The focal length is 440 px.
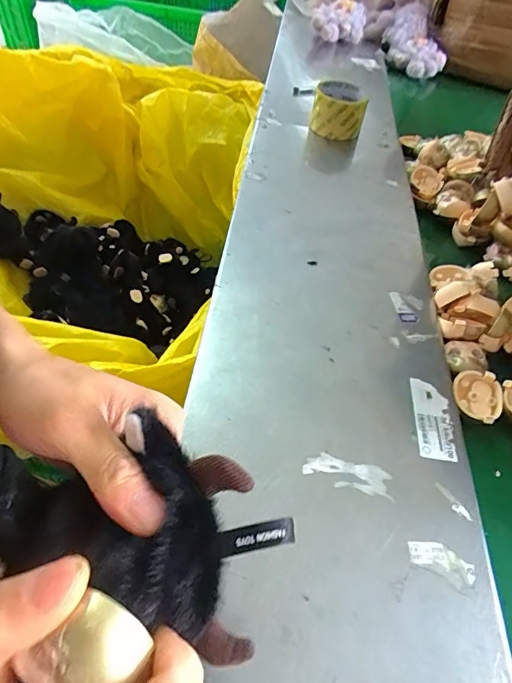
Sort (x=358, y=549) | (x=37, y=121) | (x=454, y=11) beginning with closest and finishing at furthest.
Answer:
(x=358, y=549) → (x=37, y=121) → (x=454, y=11)

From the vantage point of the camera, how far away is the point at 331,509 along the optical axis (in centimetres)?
33.0

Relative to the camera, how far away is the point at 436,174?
0.67m

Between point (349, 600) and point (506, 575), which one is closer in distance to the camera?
point (349, 600)

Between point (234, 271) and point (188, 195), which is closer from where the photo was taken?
point (234, 271)

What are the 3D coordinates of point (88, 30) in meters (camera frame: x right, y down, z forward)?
(-0.401, -0.742, 1.059)

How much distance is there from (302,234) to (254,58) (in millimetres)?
968

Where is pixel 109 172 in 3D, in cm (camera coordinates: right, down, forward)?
(-31.8, -36.5, 96.1)

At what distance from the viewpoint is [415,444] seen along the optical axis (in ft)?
1.22

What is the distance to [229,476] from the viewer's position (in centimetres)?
17.7

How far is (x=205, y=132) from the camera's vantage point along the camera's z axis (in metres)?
0.89

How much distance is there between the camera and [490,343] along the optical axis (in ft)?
1.49

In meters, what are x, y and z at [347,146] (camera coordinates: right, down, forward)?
(0.150, -0.317, 0.721)

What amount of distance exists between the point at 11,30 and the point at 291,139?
2.10 meters

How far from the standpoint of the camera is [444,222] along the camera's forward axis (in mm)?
621

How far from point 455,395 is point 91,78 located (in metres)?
0.86

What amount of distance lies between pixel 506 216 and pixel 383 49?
2.194 ft

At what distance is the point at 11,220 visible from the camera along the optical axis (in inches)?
32.02

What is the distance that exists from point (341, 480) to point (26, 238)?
74.8 centimetres

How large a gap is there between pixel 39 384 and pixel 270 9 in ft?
4.40

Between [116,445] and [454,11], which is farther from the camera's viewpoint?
[454,11]

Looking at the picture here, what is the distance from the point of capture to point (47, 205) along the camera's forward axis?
832 mm

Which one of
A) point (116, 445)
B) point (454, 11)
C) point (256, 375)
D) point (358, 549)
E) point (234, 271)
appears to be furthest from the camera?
point (454, 11)
